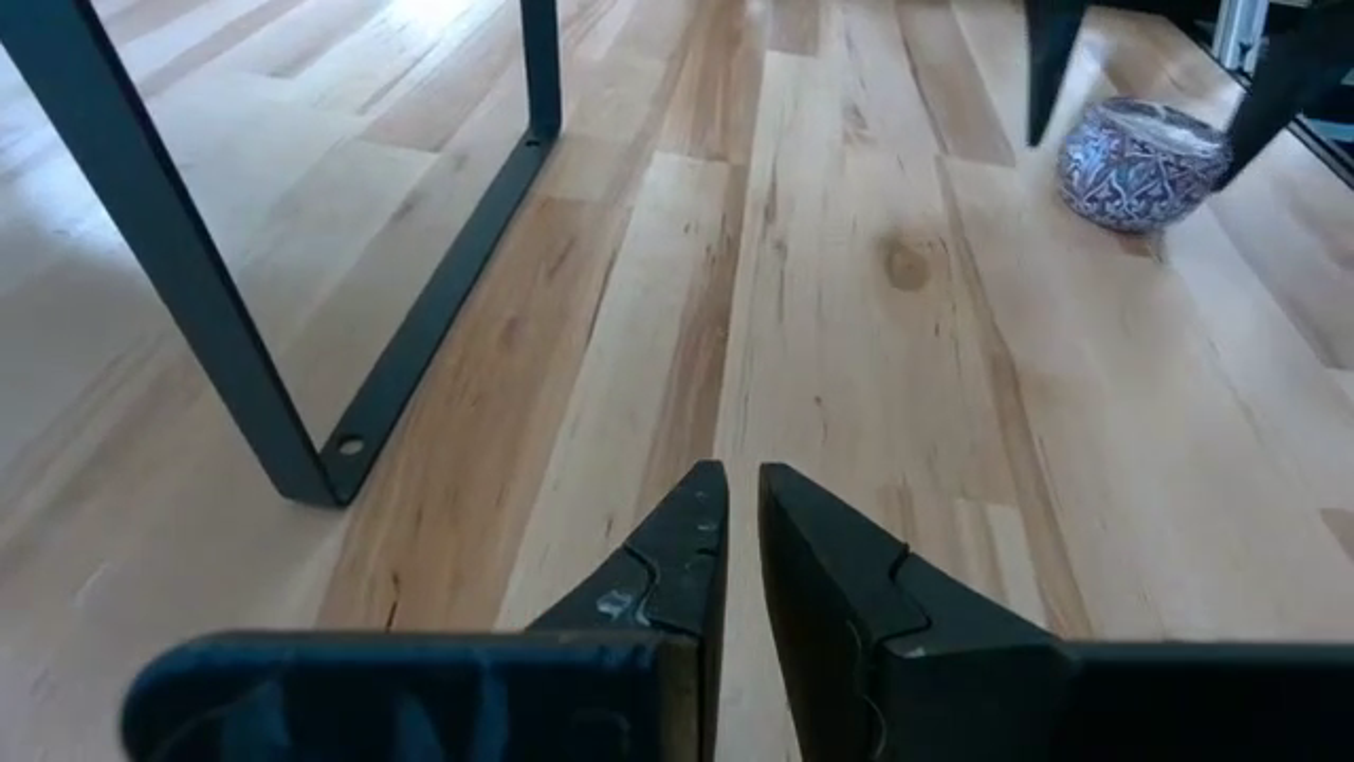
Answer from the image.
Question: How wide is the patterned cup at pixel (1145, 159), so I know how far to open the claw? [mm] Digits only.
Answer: 59

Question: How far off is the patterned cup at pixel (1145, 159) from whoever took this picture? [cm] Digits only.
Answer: 27.7

